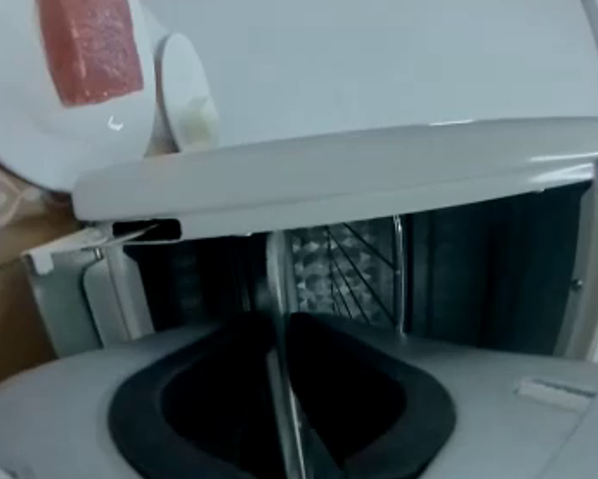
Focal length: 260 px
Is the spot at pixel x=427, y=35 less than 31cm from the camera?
no

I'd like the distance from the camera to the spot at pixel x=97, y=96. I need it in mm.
Roughly 84mm from the viewpoint.

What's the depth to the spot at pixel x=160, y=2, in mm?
About 433mm from the camera.

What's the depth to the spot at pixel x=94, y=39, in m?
Roughly 0.072m from the viewpoint.

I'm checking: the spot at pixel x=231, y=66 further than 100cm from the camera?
no

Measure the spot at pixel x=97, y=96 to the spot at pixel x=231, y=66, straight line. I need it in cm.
~52.4cm

